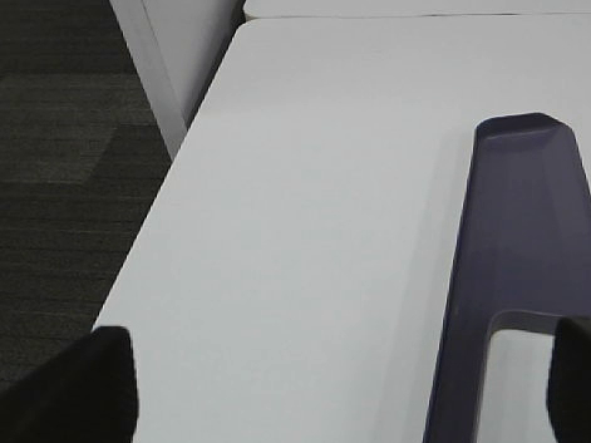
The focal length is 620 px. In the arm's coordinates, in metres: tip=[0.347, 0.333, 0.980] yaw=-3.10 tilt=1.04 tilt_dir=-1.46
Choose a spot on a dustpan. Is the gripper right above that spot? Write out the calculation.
Dustpan: at (530, 241)
Where the gripper would land: below the image
Gap right in the image ~ 0.122 m
Gap up in the image ~ 0.216 m
Image right, in the arm's axes = (cos(yaw), sin(yaw)) = (cos(-3.10), sin(-3.10)) = (-0.999, -0.042)
Image up, in the arm's axes = (-sin(yaw), cos(yaw)) = (0.042, -0.999)
Move = gap right * image right + gap up * image up = 0.122 * (-0.999, -0.042) + 0.216 * (0.042, -0.999) = (-0.113, -0.221) m
Goal = tip + move = (0.347, 0.333) + (-0.113, -0.221) = (0.234, 0.112) m
Distance to move = sqrt((-0.113)**2 + (-0.221)**2) = 0.248 m
Lined up (within 0.02 m)? 0.248 >= 0.02, so no
